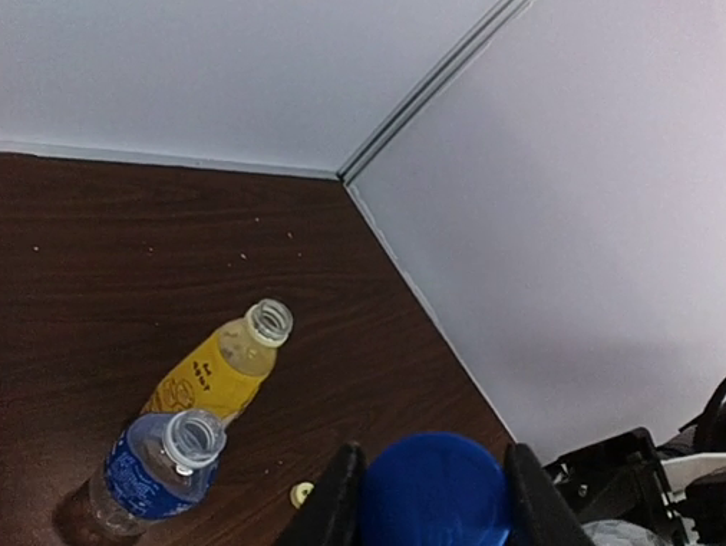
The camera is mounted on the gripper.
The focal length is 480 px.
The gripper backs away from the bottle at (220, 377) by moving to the right.
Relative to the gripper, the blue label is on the left.
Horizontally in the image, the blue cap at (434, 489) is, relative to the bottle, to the right.
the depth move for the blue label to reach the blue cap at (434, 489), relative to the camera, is closer
